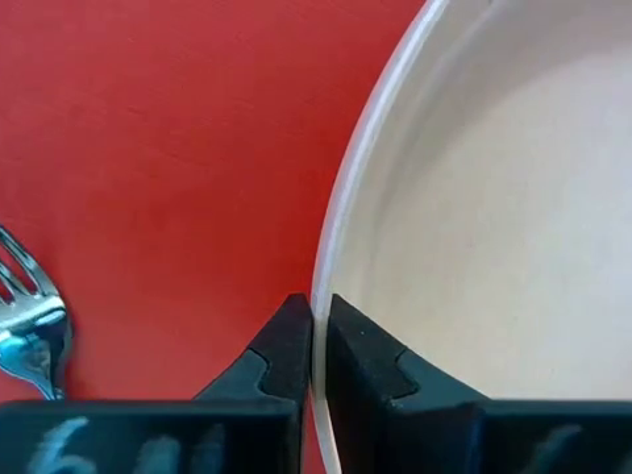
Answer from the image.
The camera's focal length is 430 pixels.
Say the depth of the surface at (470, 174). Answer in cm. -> 12.5 centimetres
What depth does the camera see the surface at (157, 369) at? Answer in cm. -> 14.0 centimetres
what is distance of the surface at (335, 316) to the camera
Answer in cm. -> 9.1 centimetres
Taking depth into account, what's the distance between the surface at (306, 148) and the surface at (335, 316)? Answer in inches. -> 2.9 inches
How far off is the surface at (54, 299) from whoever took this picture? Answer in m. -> 0.121 metres
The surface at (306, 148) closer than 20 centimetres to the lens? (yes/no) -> yes
